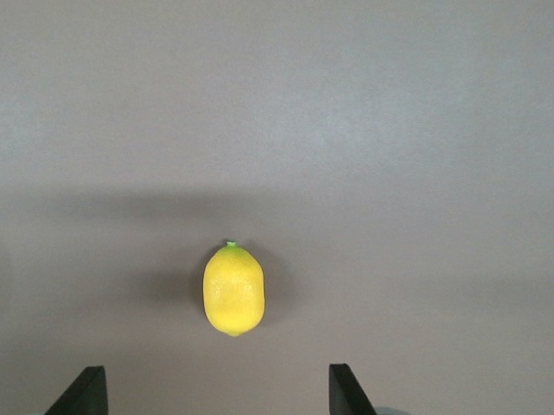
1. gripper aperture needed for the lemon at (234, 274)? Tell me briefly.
It's about 5.6 cm across.
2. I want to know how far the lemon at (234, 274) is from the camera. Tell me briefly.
It's about 34.5 cm away.
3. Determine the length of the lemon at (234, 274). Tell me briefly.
Maybe 9.1 cm.
